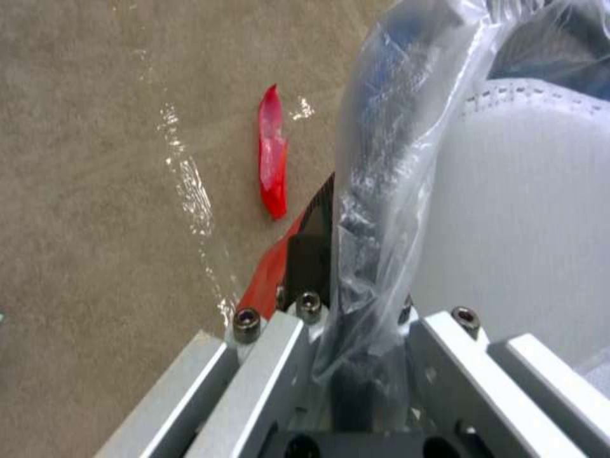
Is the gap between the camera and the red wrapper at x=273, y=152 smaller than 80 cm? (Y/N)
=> Y.
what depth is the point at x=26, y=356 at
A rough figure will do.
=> Approx. 38 cm.
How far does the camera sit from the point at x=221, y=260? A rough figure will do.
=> Approx. 50 cm.
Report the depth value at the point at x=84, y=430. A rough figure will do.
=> Approx. 38 cm.
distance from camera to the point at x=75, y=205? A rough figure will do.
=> Approx. 46 cm.
